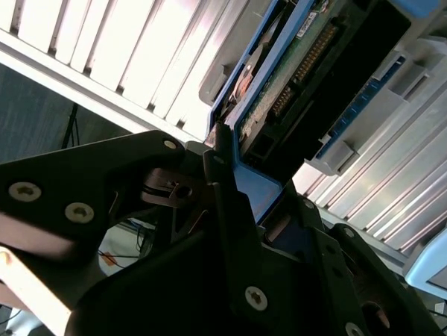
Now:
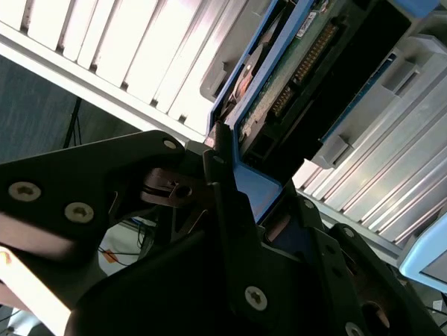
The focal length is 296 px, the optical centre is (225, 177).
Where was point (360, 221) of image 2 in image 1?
[365, 228]
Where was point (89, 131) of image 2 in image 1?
[87, 132]
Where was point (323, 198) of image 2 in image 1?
[327, 206]
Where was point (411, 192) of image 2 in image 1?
[418, 198]
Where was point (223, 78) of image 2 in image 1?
[222, 82]
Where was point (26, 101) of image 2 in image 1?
[23, 102]
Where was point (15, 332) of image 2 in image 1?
[13, 335]
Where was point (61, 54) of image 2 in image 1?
[53, 56]
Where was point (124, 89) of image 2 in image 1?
[120, 93]
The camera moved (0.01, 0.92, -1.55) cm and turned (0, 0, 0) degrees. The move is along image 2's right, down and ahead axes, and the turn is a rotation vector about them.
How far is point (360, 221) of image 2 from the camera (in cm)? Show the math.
Match in image 1: (365, 228)
Lens distortion: small
Without the rotation = (365, 228) rotated by (0, 0, 0) degrees = (365, 228)
Disparity in y = 228 - 221 = 7 px, too small to triangulate
Estimated depth: about 46.6 cm
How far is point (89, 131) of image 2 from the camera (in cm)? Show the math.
Match in image 1: (87, 132)
Lens distortion: small
Without the rotation = (87, 132) rotated by (0, 0, 0) degrees = (87, 132)
Disparity in x = 87 - 89 = -2 px, too small to triangulate
Estimated depth: about 126.1 cm
